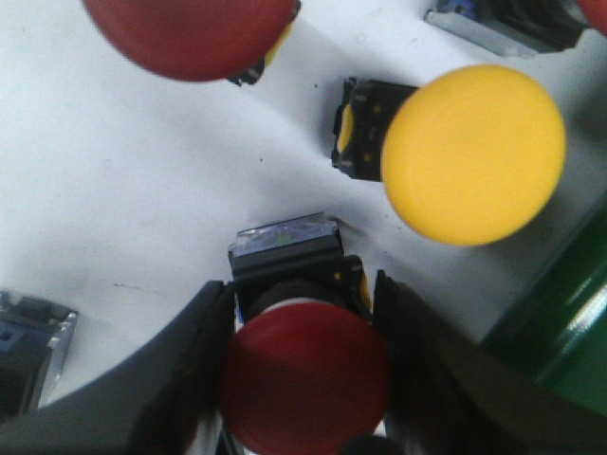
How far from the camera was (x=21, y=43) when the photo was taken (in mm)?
146

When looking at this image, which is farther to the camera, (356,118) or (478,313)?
(478,313)

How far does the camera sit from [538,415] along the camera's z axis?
65mm

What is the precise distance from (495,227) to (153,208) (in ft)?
0.38

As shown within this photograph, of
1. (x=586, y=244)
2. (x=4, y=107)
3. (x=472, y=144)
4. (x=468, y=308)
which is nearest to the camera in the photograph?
(x=472, y=144)

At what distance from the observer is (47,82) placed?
151mm

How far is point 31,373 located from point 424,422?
119 millimetres

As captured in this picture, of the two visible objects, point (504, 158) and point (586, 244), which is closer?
point (504, 158)

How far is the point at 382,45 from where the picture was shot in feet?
0.52

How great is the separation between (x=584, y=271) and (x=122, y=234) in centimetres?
14.4

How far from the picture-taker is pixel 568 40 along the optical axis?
12.8 cm

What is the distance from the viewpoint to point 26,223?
0.16 m

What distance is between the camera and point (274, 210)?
0.564 ft

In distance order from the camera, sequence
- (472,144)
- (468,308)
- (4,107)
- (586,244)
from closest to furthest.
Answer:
(472,144)
(586,244)
(4,107)
(468,308)

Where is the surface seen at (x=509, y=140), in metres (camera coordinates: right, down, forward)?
(0.041, -0.013, 0.094)

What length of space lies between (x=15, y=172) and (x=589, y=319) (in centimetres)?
17.7

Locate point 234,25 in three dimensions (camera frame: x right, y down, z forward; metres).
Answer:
(-0.012, -0.032, 0.082)

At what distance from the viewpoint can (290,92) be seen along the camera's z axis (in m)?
0.16

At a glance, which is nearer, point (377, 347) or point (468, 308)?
point (377, 347)

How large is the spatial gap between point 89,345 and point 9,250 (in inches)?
1.79

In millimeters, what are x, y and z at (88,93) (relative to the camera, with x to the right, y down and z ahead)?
(-70, -37, 153)

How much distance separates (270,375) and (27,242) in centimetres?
11.4

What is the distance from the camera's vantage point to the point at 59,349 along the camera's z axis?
0.16 metres
